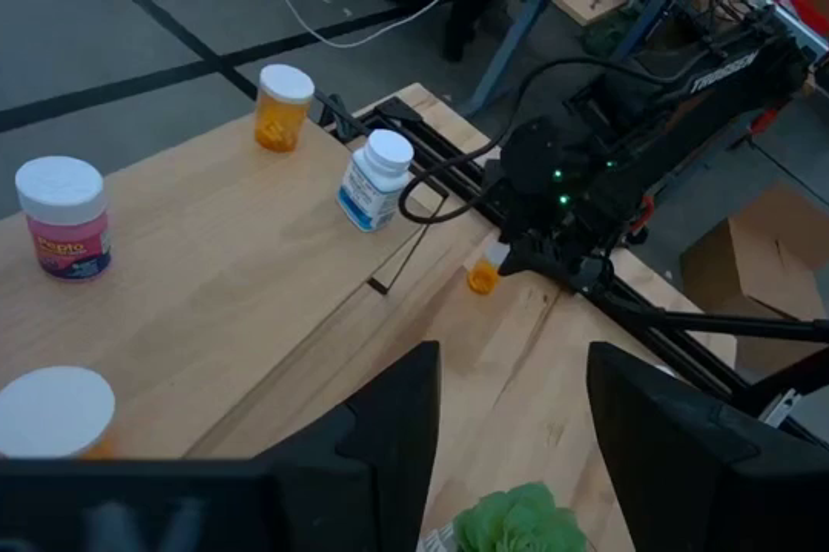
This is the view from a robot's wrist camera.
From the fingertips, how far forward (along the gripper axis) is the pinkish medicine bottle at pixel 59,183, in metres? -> 0.178m.
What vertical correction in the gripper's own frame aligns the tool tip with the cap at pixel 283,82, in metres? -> You'd move 0.071m up.
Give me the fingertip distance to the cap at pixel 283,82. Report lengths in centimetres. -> Close to 40.7cm.
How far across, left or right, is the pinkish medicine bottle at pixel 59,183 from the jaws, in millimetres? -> Estimate: 241mm to the left.
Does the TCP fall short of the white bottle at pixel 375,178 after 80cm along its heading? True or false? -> False.
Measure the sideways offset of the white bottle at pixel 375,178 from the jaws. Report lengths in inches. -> From here, 3.7in to the left.
